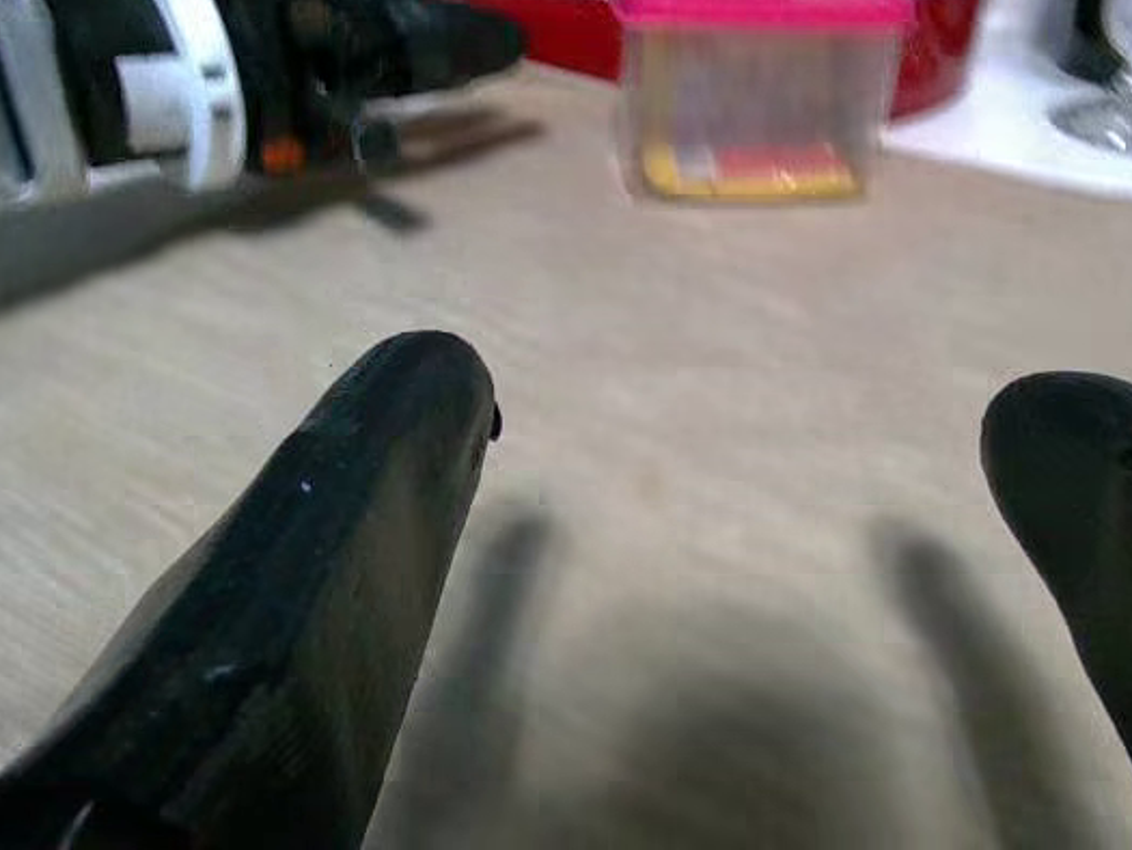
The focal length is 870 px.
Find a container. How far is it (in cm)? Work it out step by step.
Location: (760, 61)
Edge pixels: (622, 77), (892, 81)
Span in pixels = √((892 - 622)² + (81 - 77)²) = 270 px
Real span ≈ 9.2 cm
Depth = focal length × real span / span in pixels = 870 × 9.2 / 270 = 29.6 cm
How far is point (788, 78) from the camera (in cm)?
28.2
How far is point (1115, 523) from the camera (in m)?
0.079
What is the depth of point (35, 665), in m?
0.136
